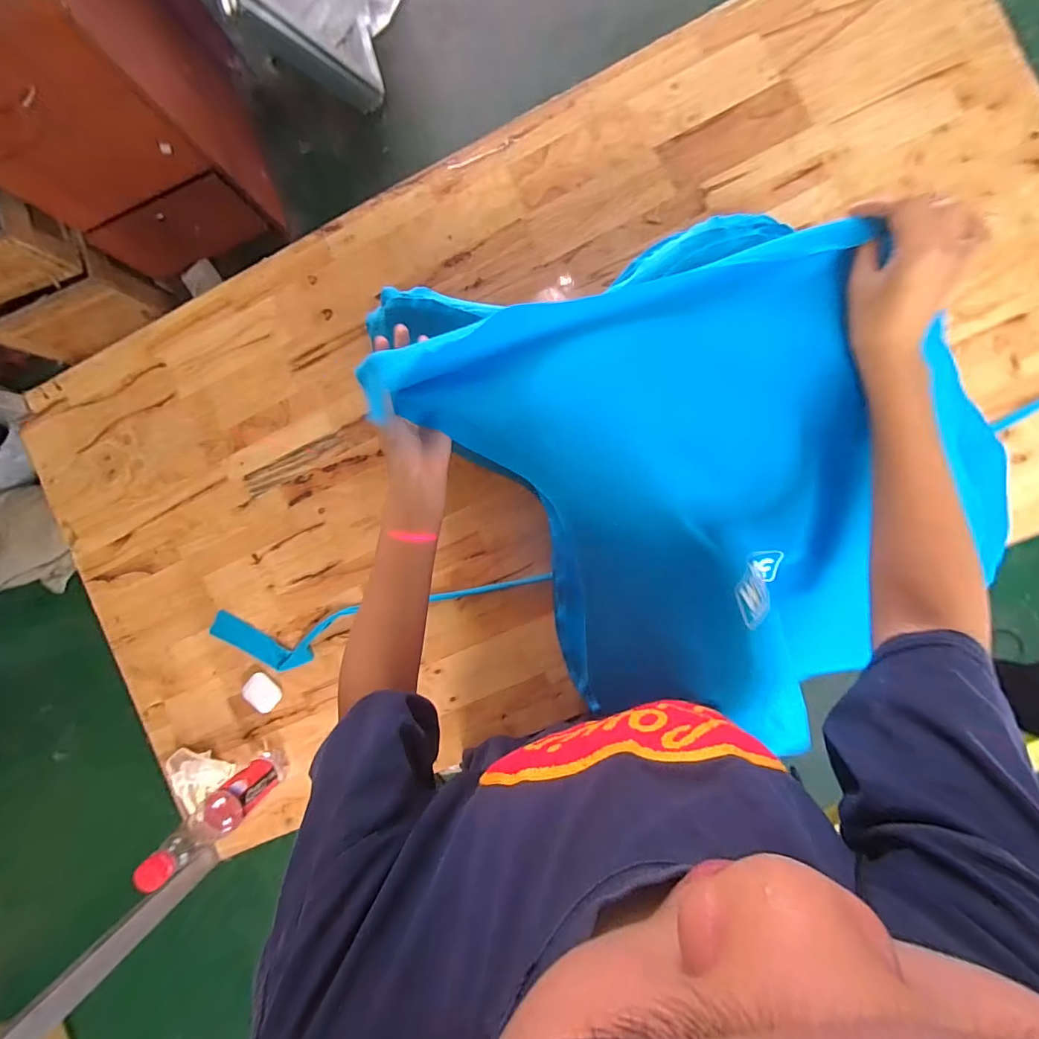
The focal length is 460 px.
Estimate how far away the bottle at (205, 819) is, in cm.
58.7
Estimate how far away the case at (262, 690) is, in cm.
67.2
